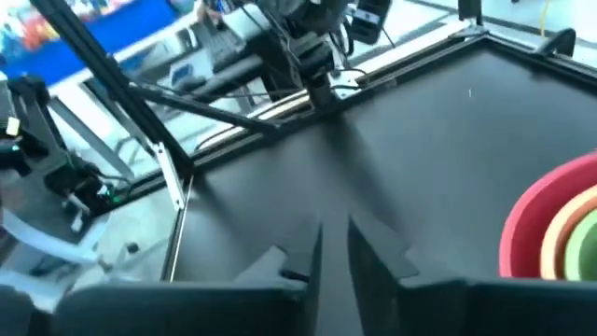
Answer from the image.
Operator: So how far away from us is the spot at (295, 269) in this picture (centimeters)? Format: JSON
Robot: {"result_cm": 6.2}
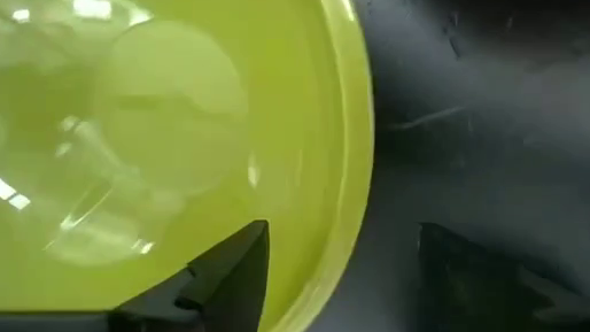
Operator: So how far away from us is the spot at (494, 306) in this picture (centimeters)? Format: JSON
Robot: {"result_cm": 6.9}
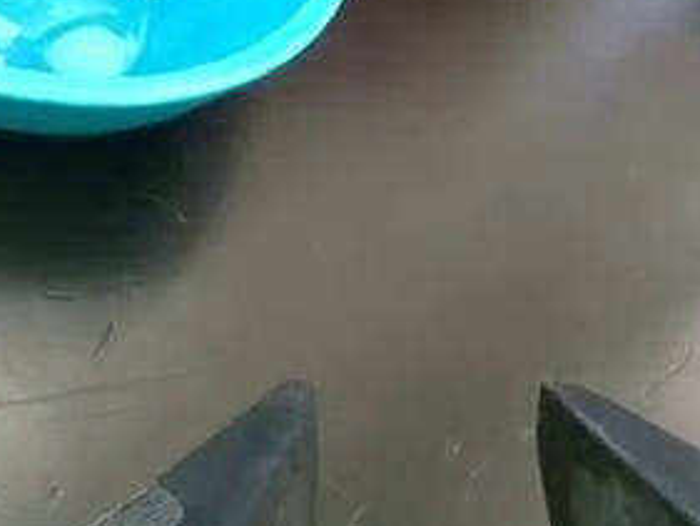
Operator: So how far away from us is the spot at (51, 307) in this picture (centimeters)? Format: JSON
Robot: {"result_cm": 20.6}
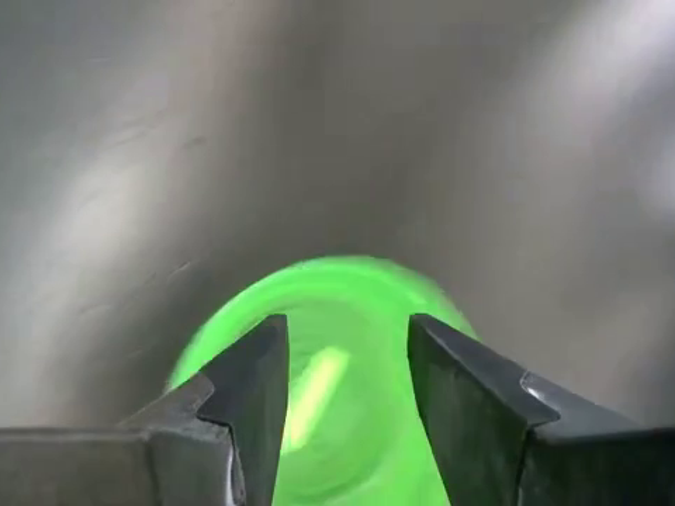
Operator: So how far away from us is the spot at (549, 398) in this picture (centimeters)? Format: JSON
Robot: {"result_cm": 6.7}
